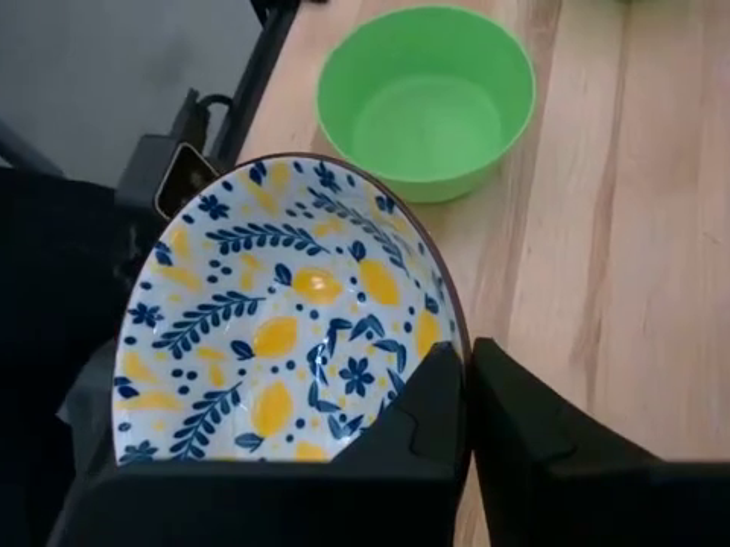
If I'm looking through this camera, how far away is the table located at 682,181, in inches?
11.1 inches
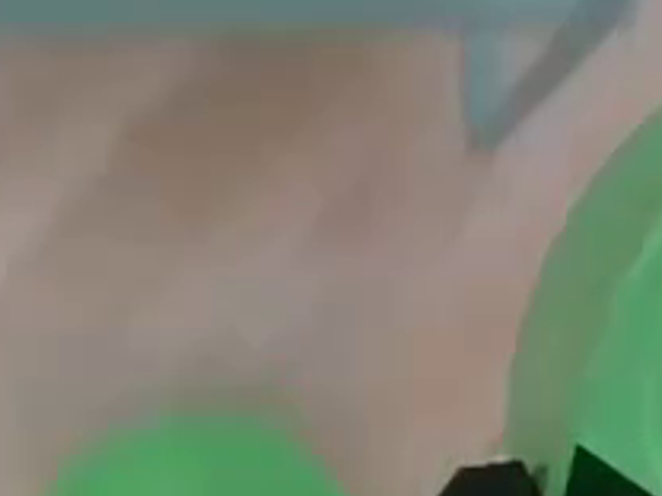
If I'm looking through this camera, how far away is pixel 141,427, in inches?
15.5 inches
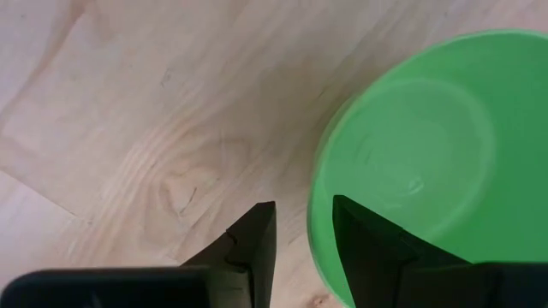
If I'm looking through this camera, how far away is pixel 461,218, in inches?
5.1 inches
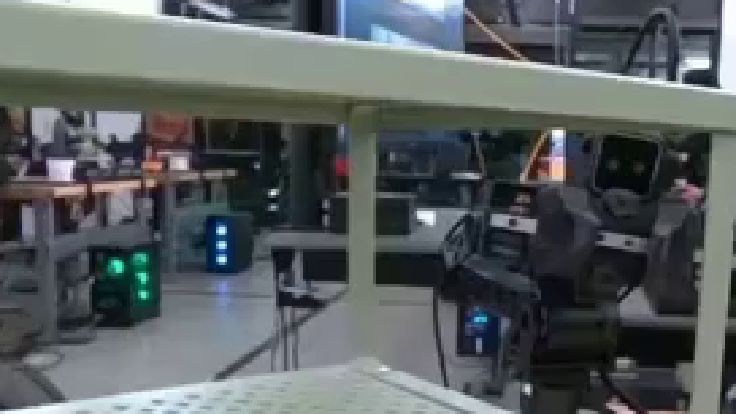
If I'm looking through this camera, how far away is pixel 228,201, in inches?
193.2 inches
